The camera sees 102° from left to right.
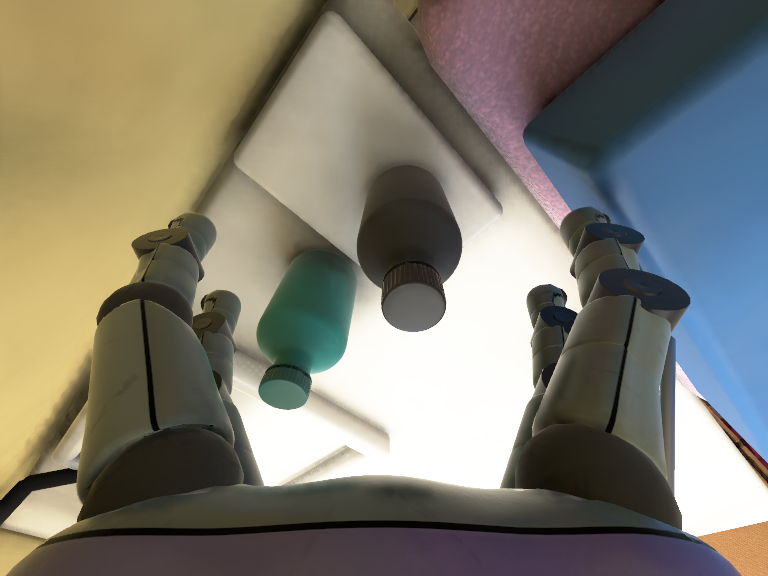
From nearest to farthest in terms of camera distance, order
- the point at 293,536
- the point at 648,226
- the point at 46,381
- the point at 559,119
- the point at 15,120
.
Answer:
the point at 293,536
the point at 15,120
the point at 648,226
the point at 559,119
the point at 46,381

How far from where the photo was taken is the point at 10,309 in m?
0.137

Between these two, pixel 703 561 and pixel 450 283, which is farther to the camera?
pixel 450 283

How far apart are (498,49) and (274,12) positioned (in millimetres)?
114

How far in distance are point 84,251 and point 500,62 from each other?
0.233 metres

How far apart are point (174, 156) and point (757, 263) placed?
27.7cm

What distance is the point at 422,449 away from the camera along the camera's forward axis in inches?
19.42

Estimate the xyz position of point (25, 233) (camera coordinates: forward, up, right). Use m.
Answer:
(0.111, 0.019, -0.127)

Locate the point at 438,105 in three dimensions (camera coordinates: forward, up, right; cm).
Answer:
(22.9, 13.4, 4.0)

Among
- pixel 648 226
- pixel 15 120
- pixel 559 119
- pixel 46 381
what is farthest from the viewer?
pixel 46 381

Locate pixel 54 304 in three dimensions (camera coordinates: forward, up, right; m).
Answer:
(0.172, -0.009, -0.182)

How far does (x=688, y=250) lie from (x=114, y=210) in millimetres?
258

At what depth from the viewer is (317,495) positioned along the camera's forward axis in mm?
35

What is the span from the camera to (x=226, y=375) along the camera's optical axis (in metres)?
0.106

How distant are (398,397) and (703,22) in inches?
15.94

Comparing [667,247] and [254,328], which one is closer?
[667,247]

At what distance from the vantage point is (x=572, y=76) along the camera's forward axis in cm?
15.9

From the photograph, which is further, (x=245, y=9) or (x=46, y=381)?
(x=46, y=381)

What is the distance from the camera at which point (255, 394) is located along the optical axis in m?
0.370

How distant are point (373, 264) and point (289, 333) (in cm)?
9.0

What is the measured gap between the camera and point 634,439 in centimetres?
4.3

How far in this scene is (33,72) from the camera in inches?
2.90

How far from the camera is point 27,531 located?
749 millimetres
